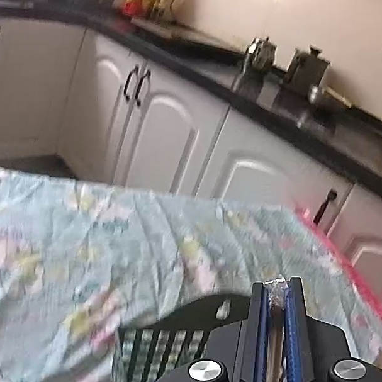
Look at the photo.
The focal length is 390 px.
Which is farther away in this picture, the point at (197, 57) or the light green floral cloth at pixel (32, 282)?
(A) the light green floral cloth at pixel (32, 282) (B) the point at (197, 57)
B
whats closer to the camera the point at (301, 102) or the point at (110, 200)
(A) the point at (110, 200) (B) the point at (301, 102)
A
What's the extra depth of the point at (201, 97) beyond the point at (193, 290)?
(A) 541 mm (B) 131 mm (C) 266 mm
A
